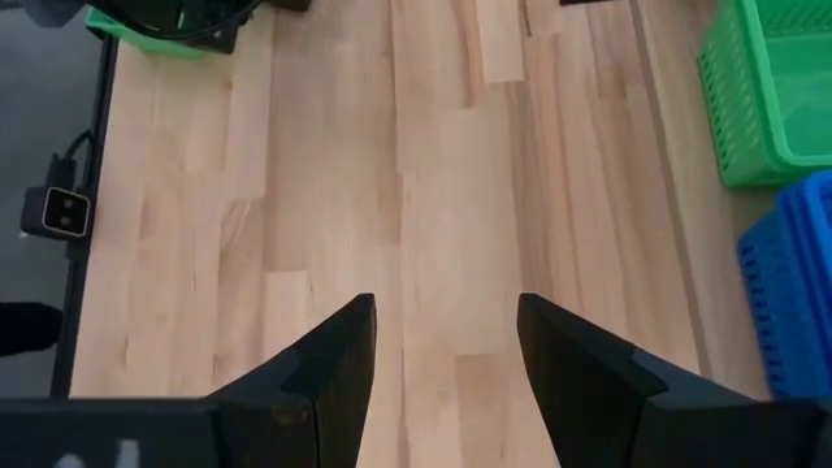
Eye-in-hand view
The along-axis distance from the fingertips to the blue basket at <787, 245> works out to 7 cm.
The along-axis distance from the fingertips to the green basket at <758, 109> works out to 11 cm.
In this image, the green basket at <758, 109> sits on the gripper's right.
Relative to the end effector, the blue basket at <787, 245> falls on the right.
